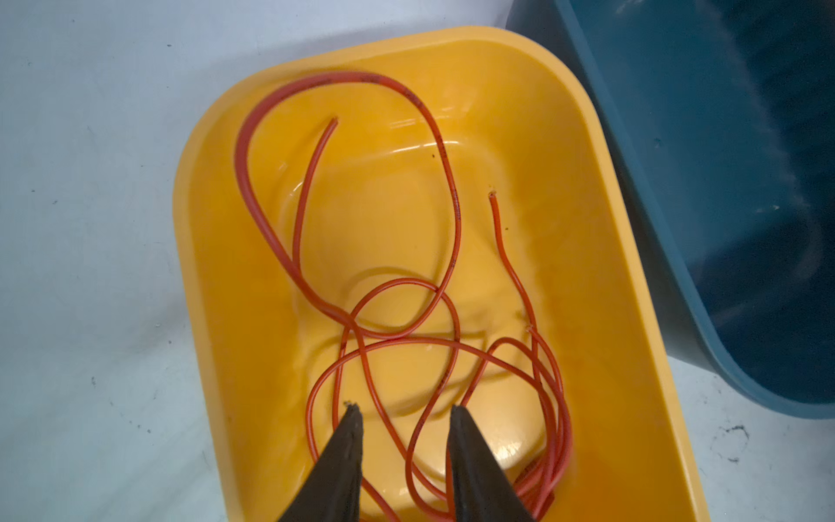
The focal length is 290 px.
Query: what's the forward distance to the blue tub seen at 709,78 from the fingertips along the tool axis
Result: 0.151 meters
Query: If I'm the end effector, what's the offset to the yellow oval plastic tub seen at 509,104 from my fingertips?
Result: right 0.048 meters, then up 0.086 meters, then forward 0.092 meters
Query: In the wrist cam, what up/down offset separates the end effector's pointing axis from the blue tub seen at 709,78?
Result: up 0.099 meters
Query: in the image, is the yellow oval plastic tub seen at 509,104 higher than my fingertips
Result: yes
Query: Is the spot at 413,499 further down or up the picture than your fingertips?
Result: down
